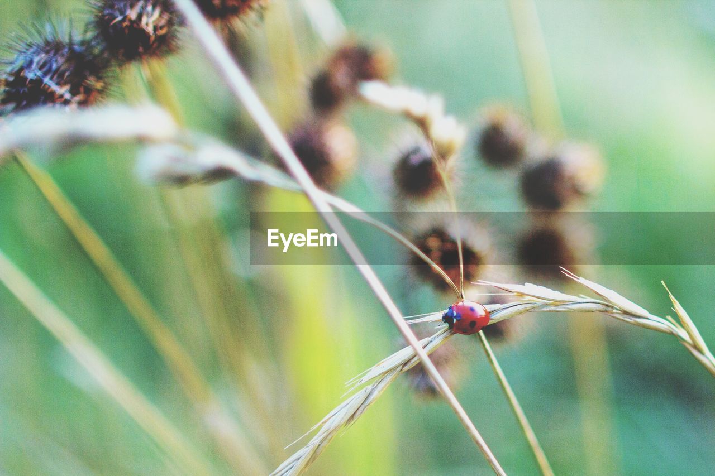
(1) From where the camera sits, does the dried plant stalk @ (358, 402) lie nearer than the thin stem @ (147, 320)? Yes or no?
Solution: yes
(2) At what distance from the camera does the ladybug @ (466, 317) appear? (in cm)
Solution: approx. 9.3 centimeters
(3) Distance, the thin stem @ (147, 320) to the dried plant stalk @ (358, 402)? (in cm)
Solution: approx. 6.4 centimeters
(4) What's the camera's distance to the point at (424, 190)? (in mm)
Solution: approx. 134 millimeters
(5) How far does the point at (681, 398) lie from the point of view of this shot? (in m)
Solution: approx. 0.191 meters
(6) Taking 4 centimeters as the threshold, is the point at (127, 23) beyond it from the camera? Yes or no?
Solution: yes
